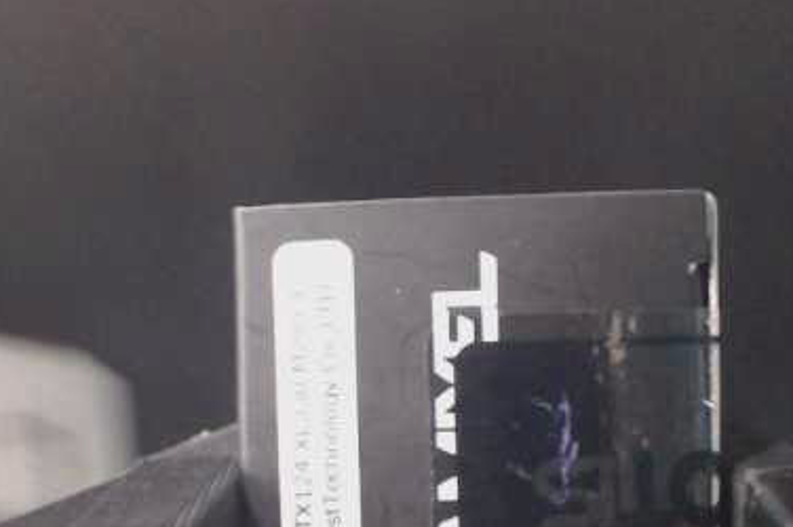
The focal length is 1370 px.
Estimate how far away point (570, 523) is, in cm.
13.1
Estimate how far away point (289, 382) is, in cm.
13.5
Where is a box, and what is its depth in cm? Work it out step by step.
Position in the image: (479, 380)
Opposite edges: (244, 493), (717, 486)
Size in pixels = sqrt((717 - 244)**2 + (493 - 486)**2) = 473 px
Physical size ~ 4.6 cm
Depth = focal length * physical size / size in pixels = 1370 * 4.6 / 473 = 13.3 cm
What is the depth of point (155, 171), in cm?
24.5
